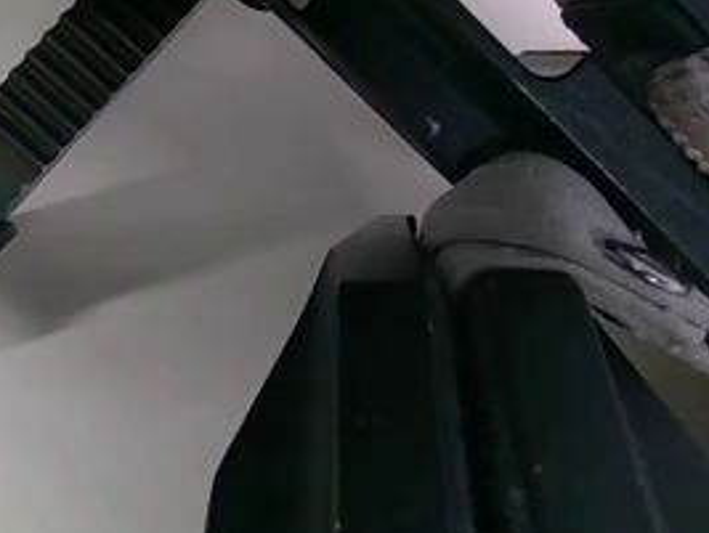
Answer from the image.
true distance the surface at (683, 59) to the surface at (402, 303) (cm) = 4
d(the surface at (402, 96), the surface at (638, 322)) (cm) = 3
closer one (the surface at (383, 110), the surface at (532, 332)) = surface at (532, 332)
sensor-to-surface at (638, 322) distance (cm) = 9
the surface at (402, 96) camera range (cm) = 9
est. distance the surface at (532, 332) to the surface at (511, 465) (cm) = 1
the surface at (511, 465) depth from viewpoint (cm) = 6
